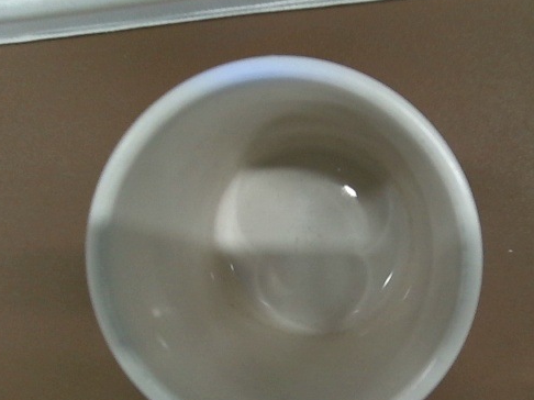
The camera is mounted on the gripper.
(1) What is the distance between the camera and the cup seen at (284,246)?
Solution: 178mm.
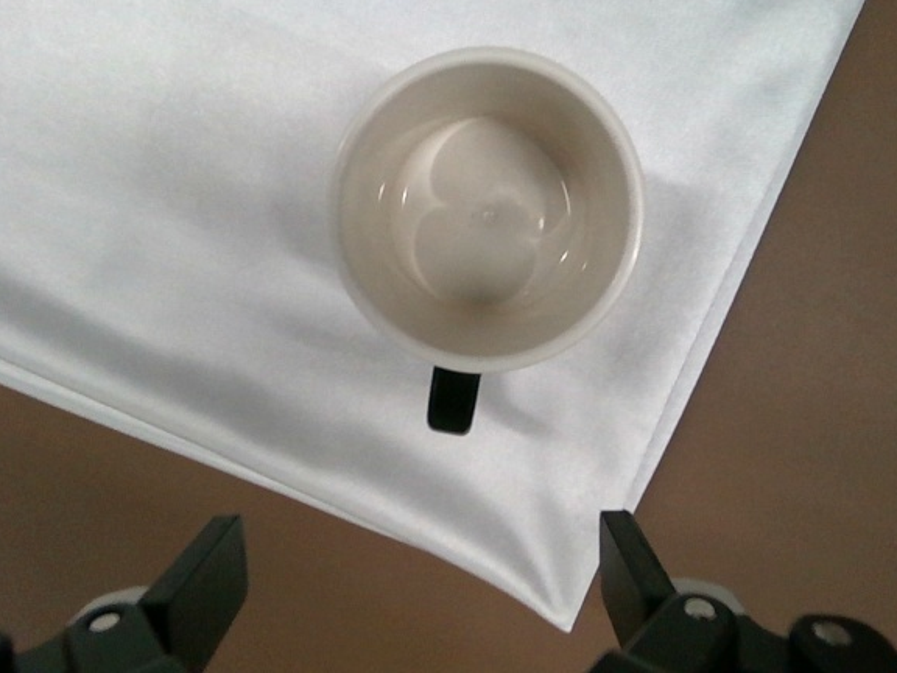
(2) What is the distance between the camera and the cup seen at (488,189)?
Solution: 257mm.
